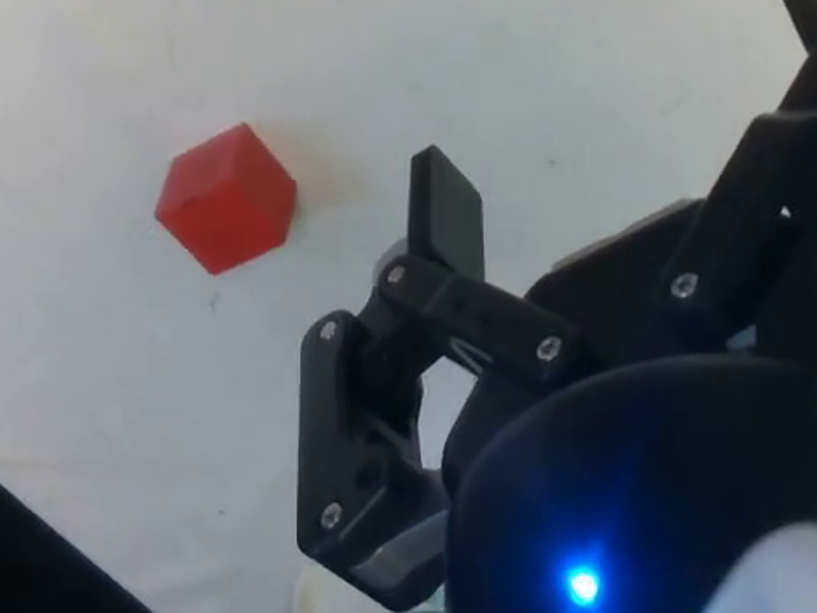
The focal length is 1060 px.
Q1. the red cube, width
Tell me briefly.
A1. 2.7 inches

Q2. distance from camera to the red cube? Tell me briefly.
A2. 21.1 inches.

